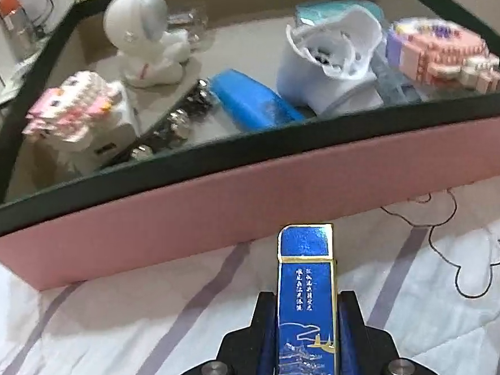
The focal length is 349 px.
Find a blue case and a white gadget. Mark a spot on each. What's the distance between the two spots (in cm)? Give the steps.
Blue case: at (249, 104), depth ≈ 17.3 cm
White gadget: at (334, 61), depth ≈ 17.4 cm
Offset across the image ≈ 5.1 cm
Depth offset = 17.4 - 17.3 = 0.1 cm
Distance = √(offset across the image² + depth offset²) = √(5.1² + 0.1²) = 5.1 cm
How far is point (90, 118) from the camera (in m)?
0.137
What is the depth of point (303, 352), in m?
0.104
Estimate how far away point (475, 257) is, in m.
0.145
